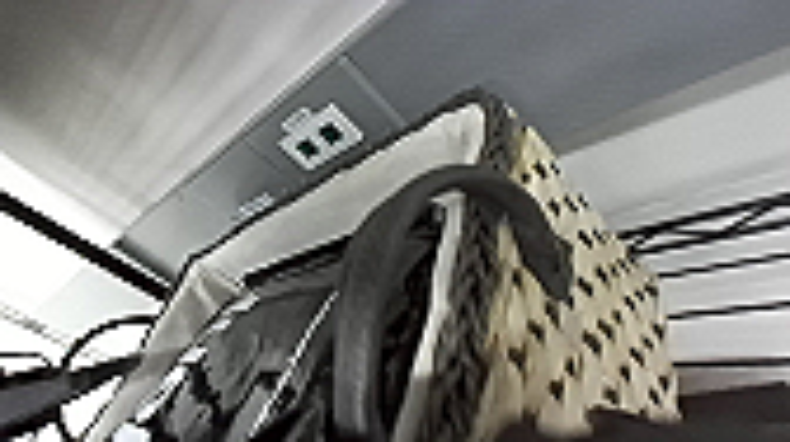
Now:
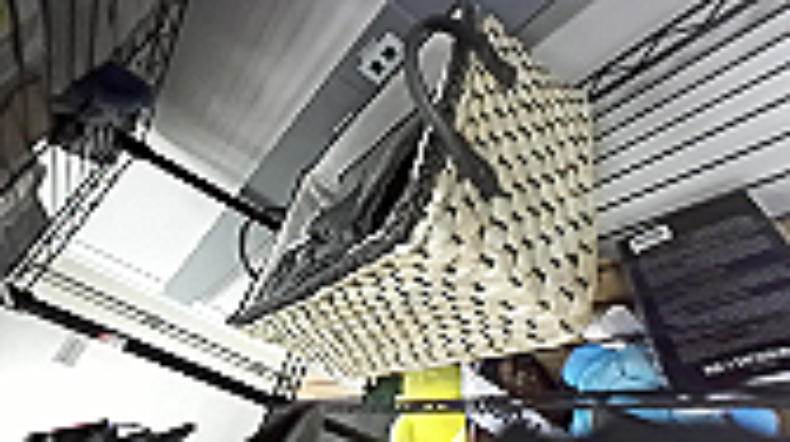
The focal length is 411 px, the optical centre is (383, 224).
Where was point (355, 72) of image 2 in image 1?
[274, 147]
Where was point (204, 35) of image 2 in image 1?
[44, 31]
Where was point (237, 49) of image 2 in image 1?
[100, 63]
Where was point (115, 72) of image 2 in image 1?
out of view
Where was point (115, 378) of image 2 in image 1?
out of view
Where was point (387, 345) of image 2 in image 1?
out of view
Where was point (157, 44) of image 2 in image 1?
out of view
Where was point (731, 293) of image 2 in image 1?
out of view
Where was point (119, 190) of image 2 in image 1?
out of view
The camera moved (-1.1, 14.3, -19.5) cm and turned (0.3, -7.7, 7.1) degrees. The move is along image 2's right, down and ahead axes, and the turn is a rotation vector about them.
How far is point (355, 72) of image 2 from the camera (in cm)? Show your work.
In image 1: (274, 147)
Lens distortion: small
Without the rotation = (274, 147) rotated by (-0.3, 7.7, -7.1) degrees = (323, 162)
Shift in y = 162 − 72 = 90 px
Pixels from centre = 162 − 224 = -62 px
Depth = (focal length × move down − pixels from centre × move ahead) / shift = (411 × 14.3 − (-62) × (-19.5)) / 90 = (5877.3 − 1209) / 90 = 4668.3 / 90 = 51.9 cm
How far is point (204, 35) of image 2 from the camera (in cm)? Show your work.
In image 1: (44, 31)
Lens distortion: small
Without the rotation = (44, 31) rotated by (-0.3, 7.7, -7.1) degrees = (110, 88)
Shift in x = 110 − 204 = -94 px
Pixels from centre = 110 − 383 = -273 px
Depth = (focal length × move right − pixels from centre × move ahead) / shift = (411 × (-1.1) − (-273) × (-19.5)) / (-94) = (-452.1 − 5323.5) / (-94) = -5775.6 / (-94) = 61.4 cm
